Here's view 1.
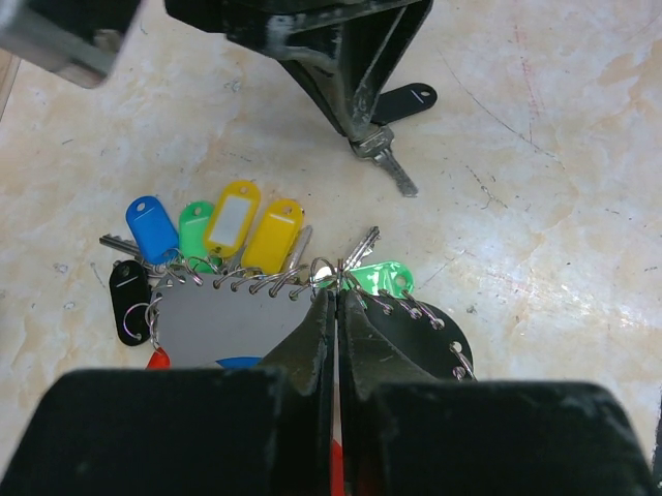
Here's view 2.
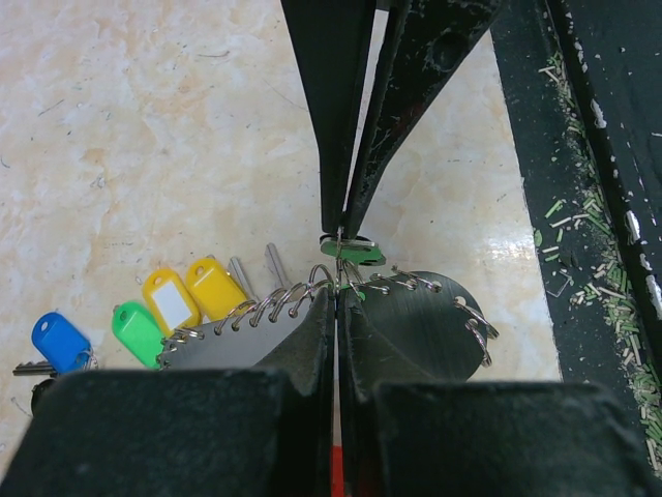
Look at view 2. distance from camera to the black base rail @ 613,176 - 0.197 m
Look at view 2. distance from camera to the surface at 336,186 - 0.126 m
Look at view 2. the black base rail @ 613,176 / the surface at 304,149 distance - 0.166 m
